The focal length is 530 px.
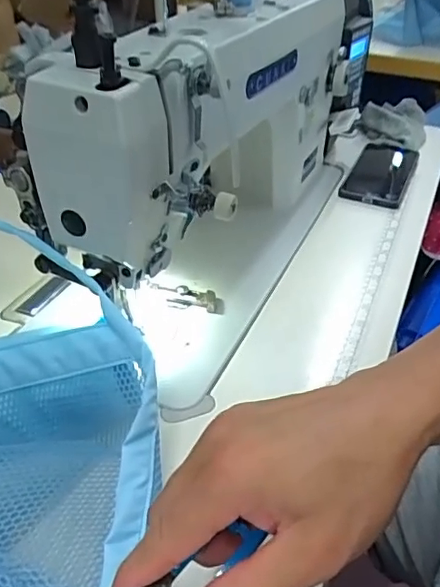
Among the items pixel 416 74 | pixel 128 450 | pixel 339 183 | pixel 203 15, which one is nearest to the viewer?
pixel 128 450

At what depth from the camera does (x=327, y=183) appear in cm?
71.3

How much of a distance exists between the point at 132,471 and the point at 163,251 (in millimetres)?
176

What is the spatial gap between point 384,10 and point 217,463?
2.039 metres

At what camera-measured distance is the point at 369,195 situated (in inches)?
26.56

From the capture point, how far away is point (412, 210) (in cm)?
65.5

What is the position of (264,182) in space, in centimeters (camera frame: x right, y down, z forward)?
(5.0, -12.4, 59.2)

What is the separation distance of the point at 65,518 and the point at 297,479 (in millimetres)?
178

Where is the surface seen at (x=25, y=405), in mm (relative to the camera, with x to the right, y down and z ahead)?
(-128, 74, 357)

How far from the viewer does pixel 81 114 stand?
12.41 inches

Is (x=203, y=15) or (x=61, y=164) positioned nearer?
(x=61, y=164)

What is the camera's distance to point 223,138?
423mm

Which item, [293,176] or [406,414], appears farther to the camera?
[293,176]

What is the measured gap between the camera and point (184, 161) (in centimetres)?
38.6

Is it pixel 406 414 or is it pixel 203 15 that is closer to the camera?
pixel 406 414

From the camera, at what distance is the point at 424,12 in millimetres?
1358

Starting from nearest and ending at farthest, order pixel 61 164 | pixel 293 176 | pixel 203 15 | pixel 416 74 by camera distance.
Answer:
pixel 61 164, pixel 203 15, pixel 293 176, pixel 416 74

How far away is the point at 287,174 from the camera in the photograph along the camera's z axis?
0.623 m

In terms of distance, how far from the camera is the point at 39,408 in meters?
0.357

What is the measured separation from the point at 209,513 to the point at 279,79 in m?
0.406

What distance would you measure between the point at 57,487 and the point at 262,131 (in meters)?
0.348

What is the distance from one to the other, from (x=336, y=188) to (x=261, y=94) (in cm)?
26.1

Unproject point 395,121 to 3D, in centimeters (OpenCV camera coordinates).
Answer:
(26.9, -26.4, 80.5)
